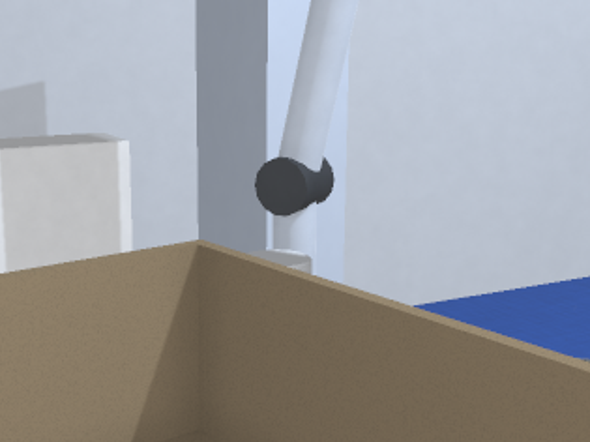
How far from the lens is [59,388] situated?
715 millimetres

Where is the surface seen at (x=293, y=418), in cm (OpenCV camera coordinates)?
(-0.2, 15.0, 71.0)

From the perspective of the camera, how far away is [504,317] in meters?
1.15

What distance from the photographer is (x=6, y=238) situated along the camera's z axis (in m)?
2.54

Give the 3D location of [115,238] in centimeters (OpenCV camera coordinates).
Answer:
(-52.3, 5.2, 269.8)

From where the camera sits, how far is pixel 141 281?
2.457 ft

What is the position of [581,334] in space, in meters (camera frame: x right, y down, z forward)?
(0.327, 0.130, 1.097)

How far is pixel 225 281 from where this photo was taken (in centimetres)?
75.5

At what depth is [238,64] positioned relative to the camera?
1758 mm

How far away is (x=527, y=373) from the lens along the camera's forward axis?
1.768 ft

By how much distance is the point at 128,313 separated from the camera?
74.6 centimetres

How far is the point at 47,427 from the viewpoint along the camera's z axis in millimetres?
714
